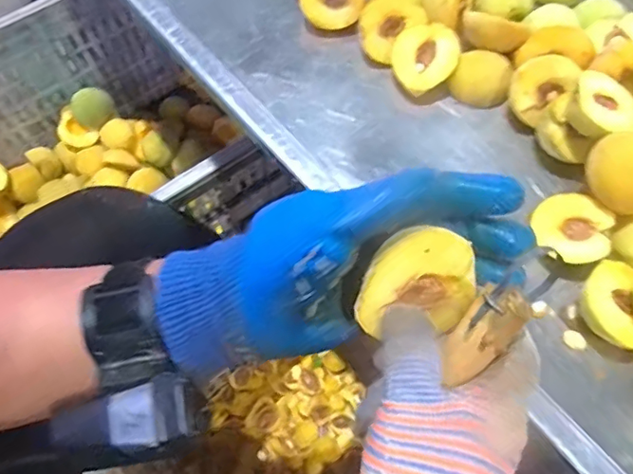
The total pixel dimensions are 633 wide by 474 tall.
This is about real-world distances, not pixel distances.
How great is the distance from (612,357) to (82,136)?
77.8 centimetres

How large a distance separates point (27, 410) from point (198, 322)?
10.4cm

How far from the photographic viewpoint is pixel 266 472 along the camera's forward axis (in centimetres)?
67.3

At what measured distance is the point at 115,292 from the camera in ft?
0.871

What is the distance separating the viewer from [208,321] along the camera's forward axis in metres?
0.263

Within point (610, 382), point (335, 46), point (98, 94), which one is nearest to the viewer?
point (610, 382)

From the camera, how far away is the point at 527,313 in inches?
9.27

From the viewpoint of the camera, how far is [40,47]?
0.739 m

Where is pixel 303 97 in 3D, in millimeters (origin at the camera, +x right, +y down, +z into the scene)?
(-12, -128, 486)

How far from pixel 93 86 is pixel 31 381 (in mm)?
674

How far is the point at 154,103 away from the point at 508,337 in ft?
2.791

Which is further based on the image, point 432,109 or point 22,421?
point 432,109

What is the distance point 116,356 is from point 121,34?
669 mm

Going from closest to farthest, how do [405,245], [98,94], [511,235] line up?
[405,245] < [511,235] < [98,94]

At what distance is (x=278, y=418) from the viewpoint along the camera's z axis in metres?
0.699

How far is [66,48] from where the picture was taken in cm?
76.0

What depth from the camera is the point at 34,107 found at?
799mm

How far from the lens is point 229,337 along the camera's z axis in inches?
10.49

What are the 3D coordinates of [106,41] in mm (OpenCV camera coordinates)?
(-310, -290, 791)

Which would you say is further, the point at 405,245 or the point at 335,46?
the point at 335,46

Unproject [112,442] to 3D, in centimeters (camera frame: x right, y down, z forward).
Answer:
(-9.2, 9.2, 24.5)

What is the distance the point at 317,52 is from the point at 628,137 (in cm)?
27.9

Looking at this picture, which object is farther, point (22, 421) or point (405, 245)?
point (22, 421)
